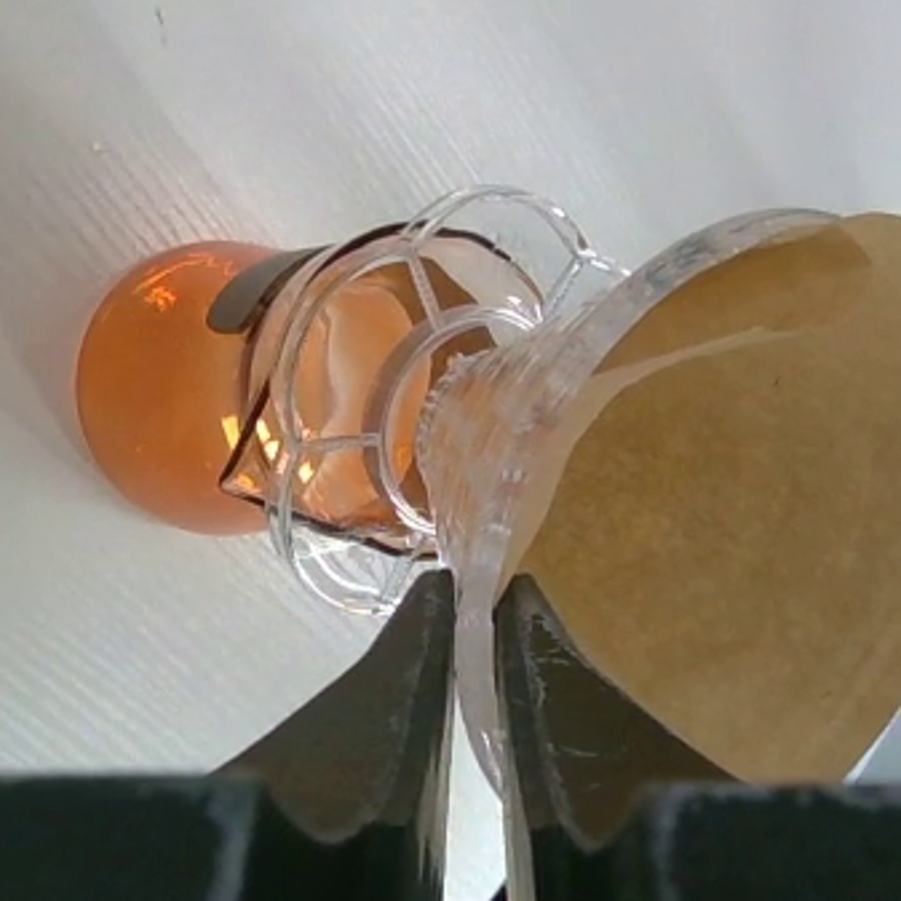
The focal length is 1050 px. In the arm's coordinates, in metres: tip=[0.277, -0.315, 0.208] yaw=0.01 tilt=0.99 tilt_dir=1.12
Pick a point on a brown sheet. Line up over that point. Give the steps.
Brown sheet: pixel (776, 517)
Where the gripper would land: (111, 515)
Offset right in the image ≈ 0.073 m
Offset up in the image ≈ 0.006 m
Image right, in the arm's axes = (cos(yaw), sin(yaw)) = (cos(0.01), sin(0.01)) = (1.000, 0.010)
Image up, in the arm's axes = (-sin(yaw), cos(yaw)) = (-0.010, 1.000)
Move = offset right · image right + offset up · image up = 0.073 · (1.000, 0.010) + 0.006 · (-0.010, 1.000) = (0.073, 0.007) m
Goal = tip + move = (0.277, -0.315) + (0.073, 0.007) = (0.350, -0.308) m
Distance to move = √(0.073² + 0.007²) = 0.073 m
Already lined up (within 0.02 m)? 0.073 ≥ 0.02, so no
